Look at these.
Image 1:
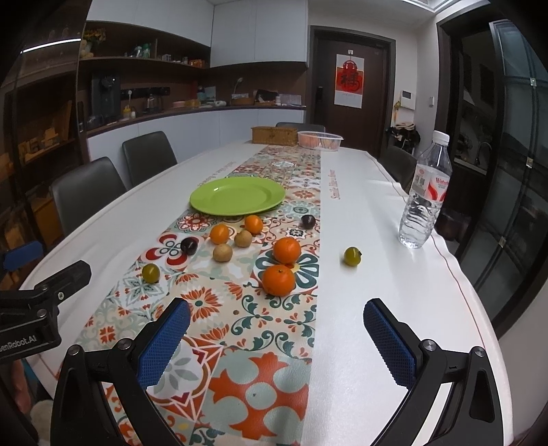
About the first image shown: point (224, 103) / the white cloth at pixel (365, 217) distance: 2261mm
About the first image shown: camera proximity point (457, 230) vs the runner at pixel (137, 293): the runner at pixel (137, 293)
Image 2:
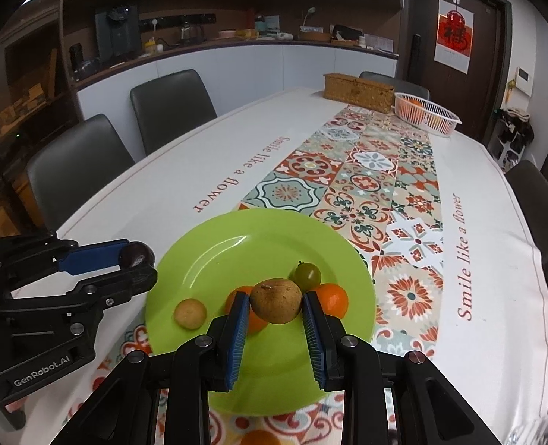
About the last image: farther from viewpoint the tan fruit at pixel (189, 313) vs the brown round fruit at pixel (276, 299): the tan fruit
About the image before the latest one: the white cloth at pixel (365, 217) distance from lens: 442mm
